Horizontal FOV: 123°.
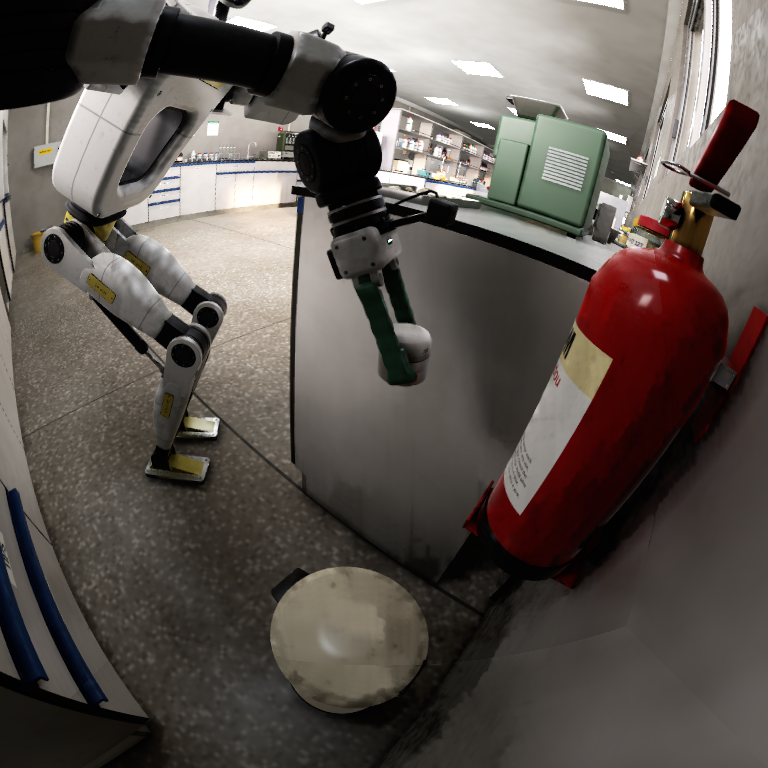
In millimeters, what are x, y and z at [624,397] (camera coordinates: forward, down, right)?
(238, 11, 189)

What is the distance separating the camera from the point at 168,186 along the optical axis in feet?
12.38

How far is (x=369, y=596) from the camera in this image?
1.633 ft

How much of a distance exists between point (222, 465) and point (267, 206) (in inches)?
220.60

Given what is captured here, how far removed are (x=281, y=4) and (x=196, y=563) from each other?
491.9 centimetres

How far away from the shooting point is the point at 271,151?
16.636 feet

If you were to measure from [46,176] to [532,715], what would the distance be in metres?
6.07

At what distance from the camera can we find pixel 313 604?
47.2 centimetres

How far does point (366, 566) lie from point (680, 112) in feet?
8.36

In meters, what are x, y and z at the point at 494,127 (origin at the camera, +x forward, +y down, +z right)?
(8.527, -7.733, 3.331)

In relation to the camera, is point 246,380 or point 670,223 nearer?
point 670,223

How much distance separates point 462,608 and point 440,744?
0.53m

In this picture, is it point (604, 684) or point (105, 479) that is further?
point (105, 479)

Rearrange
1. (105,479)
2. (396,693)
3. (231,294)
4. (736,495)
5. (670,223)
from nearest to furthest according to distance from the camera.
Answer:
(736,495) < (670,223) < (396,693) < (105,479) < (231,294)

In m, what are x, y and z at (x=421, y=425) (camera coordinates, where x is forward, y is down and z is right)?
(0.684, 0.080, 0.072)

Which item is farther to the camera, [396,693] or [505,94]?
[505,94]

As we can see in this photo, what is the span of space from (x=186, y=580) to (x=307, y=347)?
710mm

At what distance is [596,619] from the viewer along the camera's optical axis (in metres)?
0.26

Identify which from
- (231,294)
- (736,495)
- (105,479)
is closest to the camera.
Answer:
(736,495)

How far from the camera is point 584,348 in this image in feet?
0.88

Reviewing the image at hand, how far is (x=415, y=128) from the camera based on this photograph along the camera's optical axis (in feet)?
27.22

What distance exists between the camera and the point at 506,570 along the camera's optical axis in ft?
1.26

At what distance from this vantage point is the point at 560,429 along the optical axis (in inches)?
11.69
